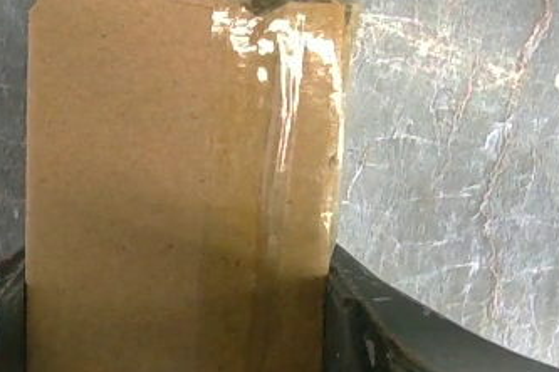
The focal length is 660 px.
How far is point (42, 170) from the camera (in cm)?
10.5
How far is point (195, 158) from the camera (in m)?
0.105
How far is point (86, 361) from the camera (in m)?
0.109
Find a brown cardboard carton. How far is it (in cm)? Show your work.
Location: (187, 116)
Endpoints: (27, 267), (324, 273)
Span in the image = sqrt((324 - 27)^2 + (273 - 267)^2) = 297 px
Real span: about 4.9 cm
Depth = focal length * real span / span in the image = 660 * 4.9 / 297 = 10.9 cm
